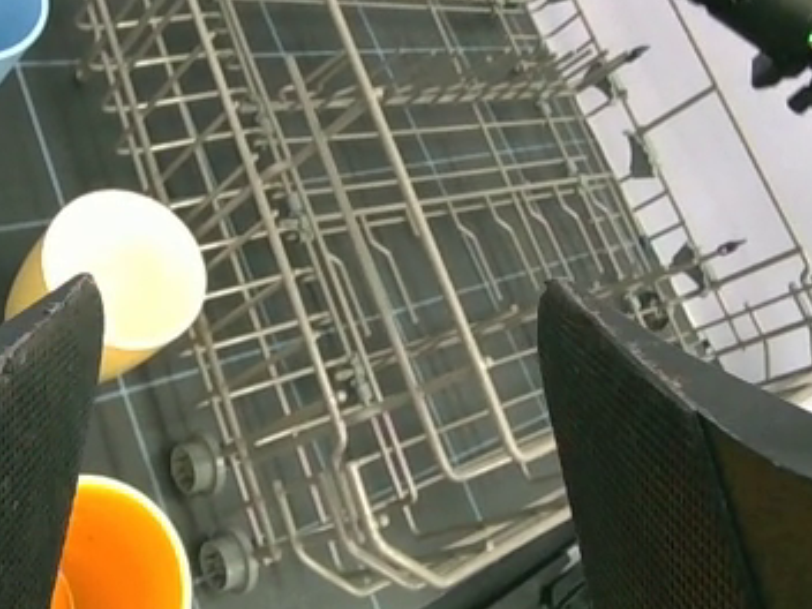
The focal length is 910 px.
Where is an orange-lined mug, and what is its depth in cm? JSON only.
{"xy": [123, 582], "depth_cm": 38.8}
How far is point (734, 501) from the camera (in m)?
0.08
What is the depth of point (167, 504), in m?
0.49
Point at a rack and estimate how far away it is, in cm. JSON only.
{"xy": [462, 204], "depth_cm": 73.8}
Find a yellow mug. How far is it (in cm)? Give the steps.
Position in the image: (123, 238)
Edges: (44, 235), (187, 327)
Span in the image = √((187 − 44)² + (327 − 235)²) = 170 px
Actual span ≈ 7.8 cm
Distance from the camera = focal length × actual span / span in the image = 910 × 7.8 / 170 = 41.8 cm
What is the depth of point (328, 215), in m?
0.62
